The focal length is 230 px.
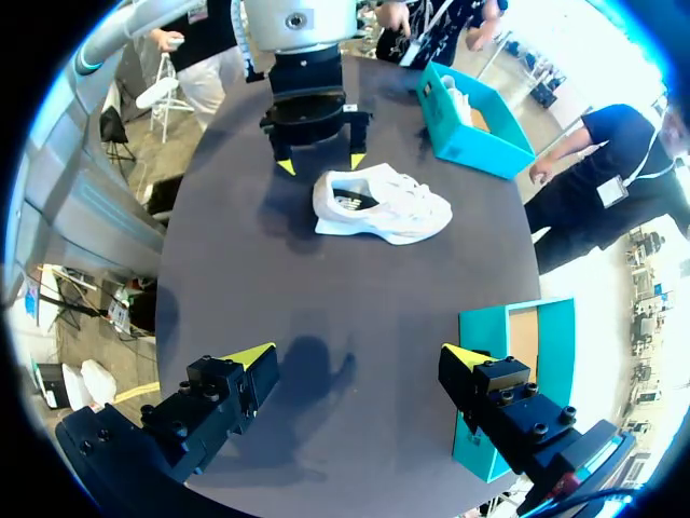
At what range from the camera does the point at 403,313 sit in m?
0.424

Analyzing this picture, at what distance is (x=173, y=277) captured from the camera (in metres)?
0.346

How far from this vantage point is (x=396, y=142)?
1.739 feet

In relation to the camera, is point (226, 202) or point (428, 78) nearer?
point (226, 202)

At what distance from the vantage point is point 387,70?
0.643 metres

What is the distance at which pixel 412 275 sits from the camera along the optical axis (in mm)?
447

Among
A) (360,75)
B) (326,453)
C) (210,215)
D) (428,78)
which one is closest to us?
(326,453)

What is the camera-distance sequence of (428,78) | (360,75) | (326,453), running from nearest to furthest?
(326,453)
(428,78)
(360,75)

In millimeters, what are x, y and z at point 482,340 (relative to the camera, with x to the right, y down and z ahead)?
(229, 140, 364)

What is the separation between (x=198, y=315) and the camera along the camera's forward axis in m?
0.344

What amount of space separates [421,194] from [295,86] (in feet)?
0.978

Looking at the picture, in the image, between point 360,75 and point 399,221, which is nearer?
point 399,221

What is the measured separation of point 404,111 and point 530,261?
1.948 ft

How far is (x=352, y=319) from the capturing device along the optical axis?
0.403 metres

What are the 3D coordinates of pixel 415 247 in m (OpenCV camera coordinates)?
(0.116, -0.037, 0.463)

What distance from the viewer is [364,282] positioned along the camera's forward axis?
0.425 m

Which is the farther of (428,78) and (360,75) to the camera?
(360,75)

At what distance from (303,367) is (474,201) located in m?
0.564

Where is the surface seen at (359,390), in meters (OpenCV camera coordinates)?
(-0.001, 0.229, 0.373)

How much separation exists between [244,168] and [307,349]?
40.7cm

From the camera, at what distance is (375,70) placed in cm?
62.8

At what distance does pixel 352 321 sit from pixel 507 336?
0.275m

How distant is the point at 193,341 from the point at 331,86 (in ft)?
1.503
